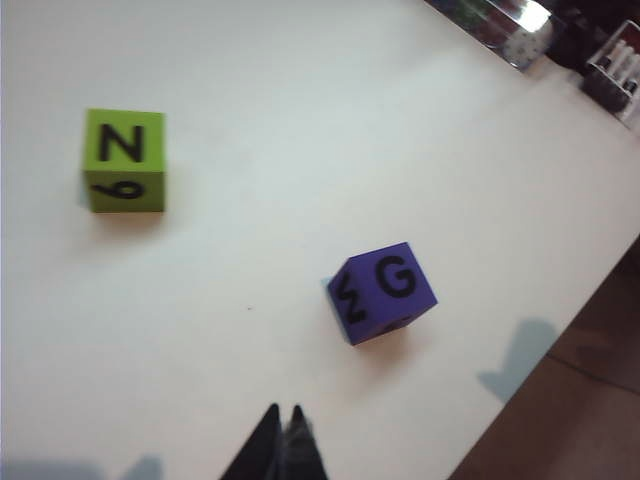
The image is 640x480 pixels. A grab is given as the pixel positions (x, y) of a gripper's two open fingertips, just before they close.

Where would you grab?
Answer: [[351, 250], [399, 350]]

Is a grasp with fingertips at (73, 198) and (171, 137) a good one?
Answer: Yes

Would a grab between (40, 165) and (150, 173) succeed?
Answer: No

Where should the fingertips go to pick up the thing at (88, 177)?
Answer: [[72, 165], [182, 169]]

